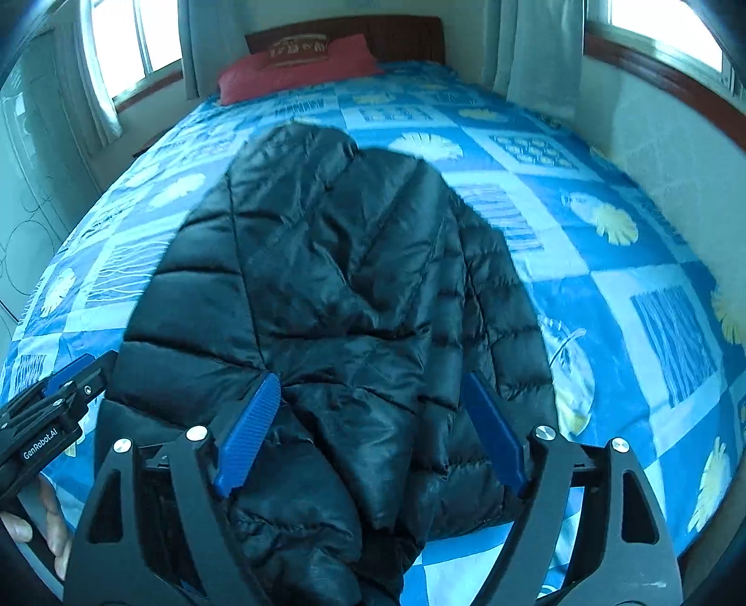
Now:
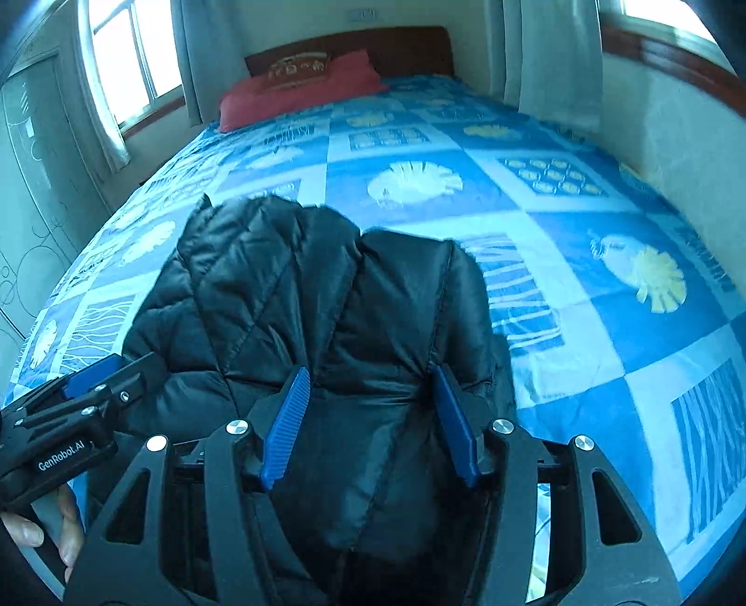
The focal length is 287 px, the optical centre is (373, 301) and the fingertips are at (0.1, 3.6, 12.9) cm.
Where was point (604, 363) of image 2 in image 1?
[573, 262]
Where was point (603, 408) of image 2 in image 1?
[577, 289]
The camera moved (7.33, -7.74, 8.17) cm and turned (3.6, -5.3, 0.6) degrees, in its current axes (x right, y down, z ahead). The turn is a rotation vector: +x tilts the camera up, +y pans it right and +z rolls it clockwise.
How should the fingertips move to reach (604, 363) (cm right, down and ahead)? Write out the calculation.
Match in image 1: (573, 262)
Lens distortion: too large to triangulate
Estimated depth ≈ 16.6 cm
Right of the camera ≈ 18.0 cm
Down from the camera ≈ 4.9 cm
From the fingertips = (right, down, depth) − fingertips = (18.0, 4.9, 16.6) − (0.1, 3.6, 12.9) = (17.9, 1.3, 3.7) cm
Would the fingertips close on that exact spot? no
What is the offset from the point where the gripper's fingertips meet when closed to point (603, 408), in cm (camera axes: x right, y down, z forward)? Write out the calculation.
Match in image 1: (577, 289)
Lens distortion: too large to triangulate
Estimated depth ≈ 14.6 cm
Right of the camera ≈ 16.6 cm
Down from the camera ≈ 7.8 cm
From the fingertips = (right, down, depth) − fingertips = (16.6, 7.8, 14.6) − (0.1, 3.6, 12.9) = (16.5, 4.2, 1.7) cm
Would the fingertips close on that exact spot? no
